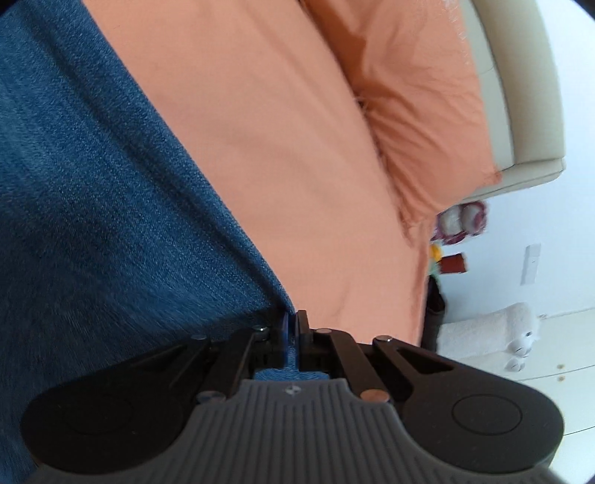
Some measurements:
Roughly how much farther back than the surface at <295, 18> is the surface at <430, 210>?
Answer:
It's 34.8 cm farther away.
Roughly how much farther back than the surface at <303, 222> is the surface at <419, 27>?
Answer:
It's 14.8 cm farther away.
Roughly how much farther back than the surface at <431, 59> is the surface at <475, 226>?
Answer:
It's 55.0 cm farther away.
